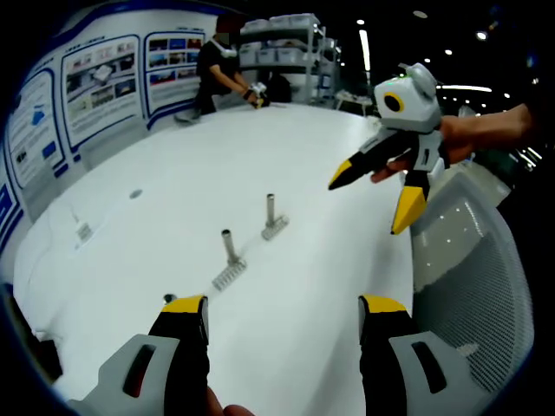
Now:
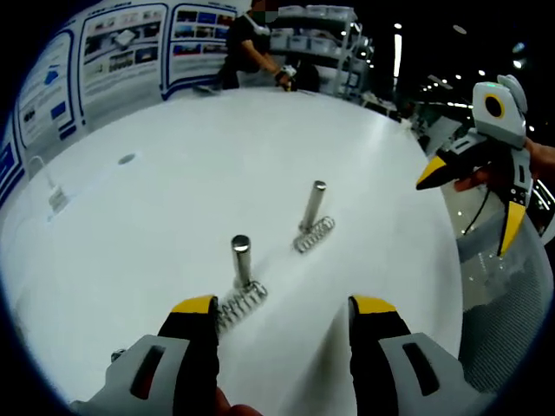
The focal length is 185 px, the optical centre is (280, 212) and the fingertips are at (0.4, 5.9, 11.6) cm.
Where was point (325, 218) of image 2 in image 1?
[282, 216]
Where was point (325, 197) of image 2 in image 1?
[275, 203]
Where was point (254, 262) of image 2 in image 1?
[238, 248]
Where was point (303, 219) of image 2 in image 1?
[266, 219]
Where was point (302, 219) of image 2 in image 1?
[266, 219]
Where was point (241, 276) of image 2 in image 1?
[230, 256]
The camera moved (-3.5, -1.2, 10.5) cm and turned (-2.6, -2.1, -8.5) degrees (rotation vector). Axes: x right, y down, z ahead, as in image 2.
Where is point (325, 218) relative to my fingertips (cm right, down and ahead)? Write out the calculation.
Same point in image 1: (282, 216)
Lens distortion: small
Corrected for the turn = (282, 216) rotated by (2.6, 2.1, 8.5) degrees = (289, 208)
Parallax in x = 289 − 325 = -36 px
Pixels from centre = 289 − 280 = 9 px
Depth = (focal length × move right − pixels from centre × move ahead) / parallax = (185 × (-3.5) − 9 × 10.5) / (-36) = (-647.5 − 94.5) / (-36) = -742 / (-36) = 20.6 cm
Right of the camera = (x − centre x) × depth / focal length = (325 − 280) × 20.6 / 185 = 5.0 cm
Down from the camera = (y − centre y) × depth / focal length = (218 − 212) × 20.6 / 185 = 0.7 cm
Offset = (right, down, depth) − fingertips = (5.0, 0.7, 20.6) − (0.4, 5.9, 11.6) = (4.6, -5.2, 9.0) cm
Would closing now pinch that exact spot? no
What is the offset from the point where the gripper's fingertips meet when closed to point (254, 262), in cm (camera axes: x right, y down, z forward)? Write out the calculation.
Same point in image 1: (238, 248)
Lens distortion: small
Corrected for the turn = (238, 248) rotated by (2.6, 2.1, 8.5) degrees = (241, 233)
Parallax in y = 233 − 262 = -29 px
Pixels from centre = 233 − 212 = 21 px
Depth = (focal length × move down − pixels from centre × move ahead) / parallax = (185 × (-1.2) − 21 × 10.5) / (-29) = (-222 − 220.5) / (-29) = -442.5 / (-29) = 15.3 cm
Right of the camera = (x − centre x) × depth / focal length = (254 − 280) × 15.3 / 185 = -2.2 cm
Down from the camera = (y − centre y) × depth / focal length = (262 − 212) × 15.3 / 185 = 4.1 cm
Offset = (right, down, depth) − fingertips = (-2.2, 4.1, 15.3) − (0.4, 5.9, 11.6) = (-2.6, -1.8, 3.7) cm
Would closing now pinch that exact spot? no
